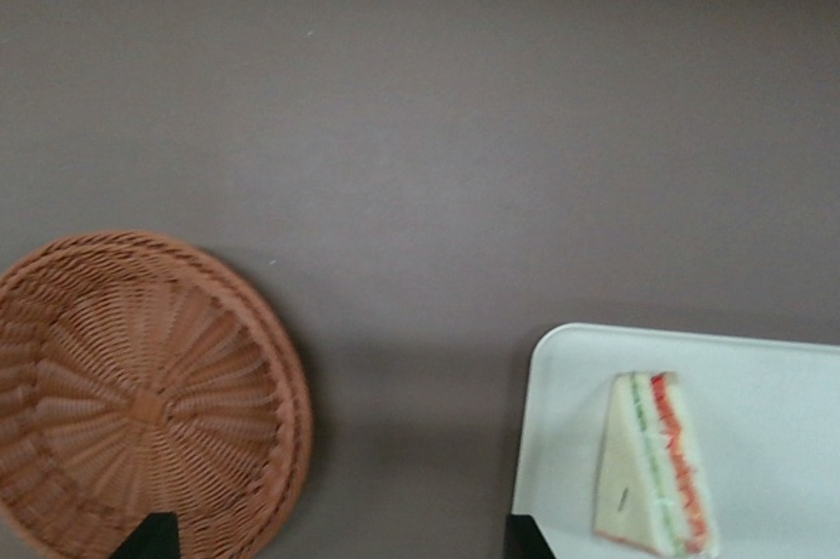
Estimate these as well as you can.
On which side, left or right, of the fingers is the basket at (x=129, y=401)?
That's left.

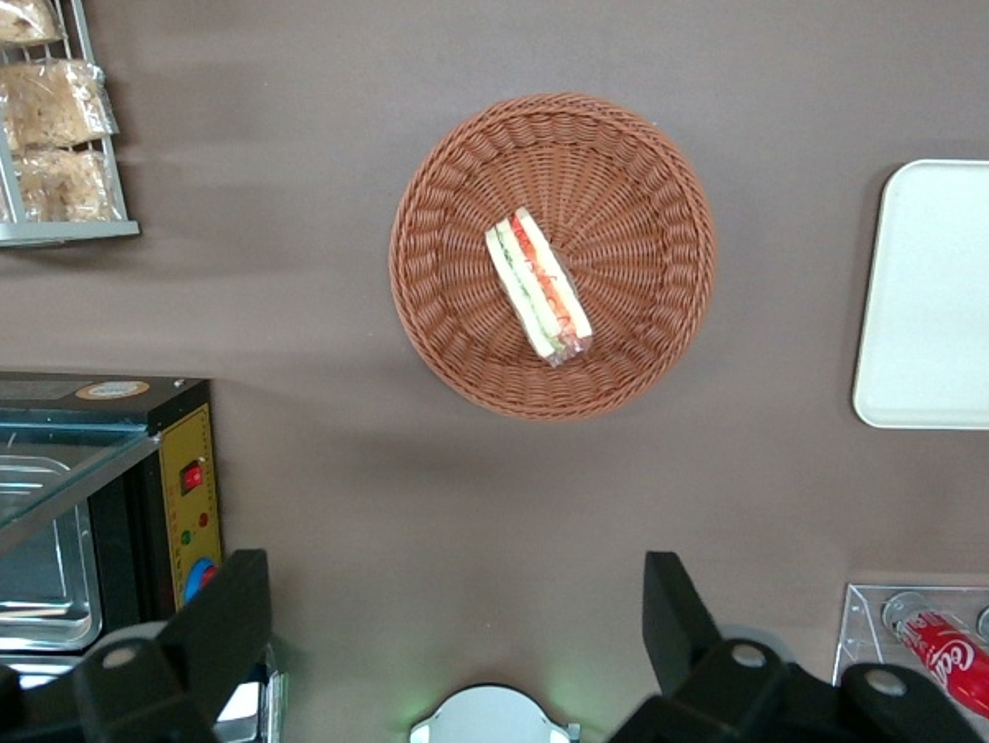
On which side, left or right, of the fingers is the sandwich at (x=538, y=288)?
That's right.

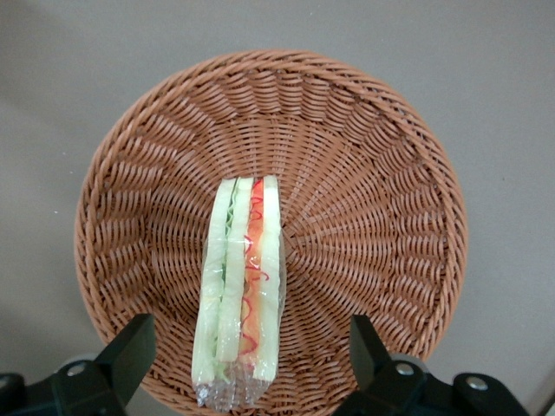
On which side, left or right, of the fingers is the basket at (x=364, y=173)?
That's right.

